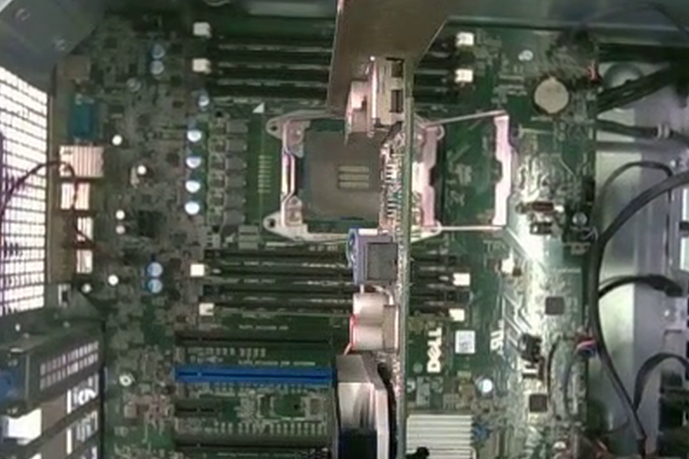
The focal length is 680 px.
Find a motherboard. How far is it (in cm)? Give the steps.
Position in the image: (229, 241)
Opposite edges: (73, 277), (581, 271)
Size in the image = √((581 - 73)² + (277 - 271)²) = 508 px
Real size ≈ 29.4 cm
Depth = focal length × real size / size in the image = 680 × 29.4 / 508 = 39.4 cm
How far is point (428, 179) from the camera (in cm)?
38.7
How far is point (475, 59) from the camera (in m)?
0.392
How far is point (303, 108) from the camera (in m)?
0.394
